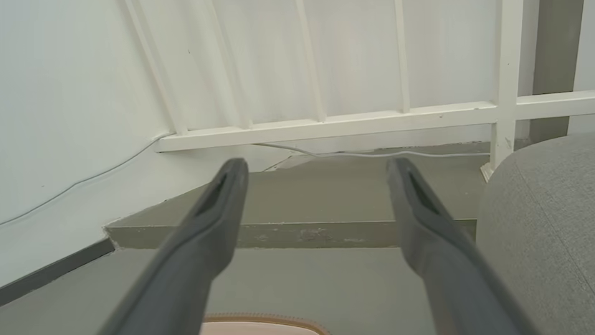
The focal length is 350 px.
1. How far does pixel (94, 145) sit from pixel (107, 119), in centimeters? No need to be exact.
Approx. 7 cm
2. Find the depth of pixel (574, 255). (Unit: centimeters) No need to be exact.
Approx. 29 cm
3. what's the real distance pixel (365, 323) to pixel (259, 14)
(Unit: centimeters) No need to be exact.
Approx. 78 cm
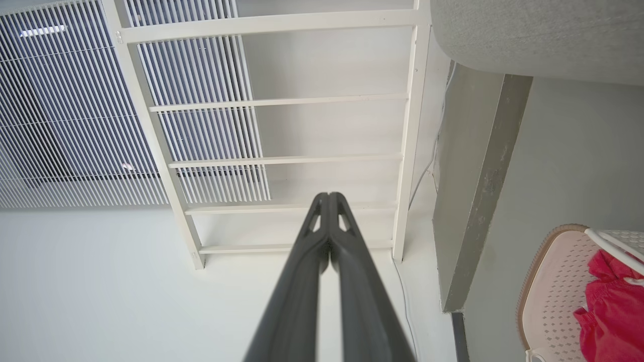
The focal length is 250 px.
4. How far does pixel (501, 205) sit from pixel (463, 219), in centimeters? No need to be exact.
Approx. 12 cm
5. Find the depth of the laundry basket @ (554, 292). (Unit: centimeters) No need to be exact.
Approx. 42 cm
6. what's the real distance the laundry basket @ (554, 292) to pixel (248, 235)
(Unit: centimeters) No need to be exact.
Approx. 97 cm
